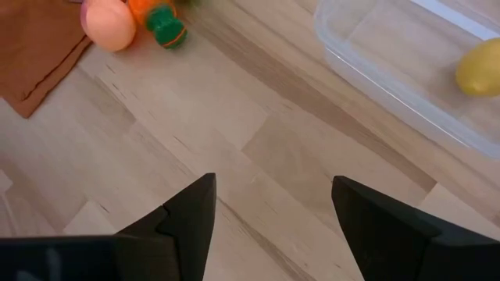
Question: If the yellow fruit at x=478, y=70 had been mistakenly moved to exactly where the peach-coloured toy ball at x=108, y=23 is, which way would it need to go back in the image, left or right?
Answer: Right.

Question: If a box is put right beside the peach-coloured toy ball at x=108, y=23 on its left-hand side in the picture, is it horizontally closer to the yellow fruit at x=478, y=70 than the peach-coloured toy ball at x=108, y=23 is?
Answer: No.

Question: With pixel rows counted downward from the top edge, which has the larger row number, the peach-coloured toy ball at x=108, y=23 or the yellow fruit at x=478, y=70?
Answer: The yellow fruit.

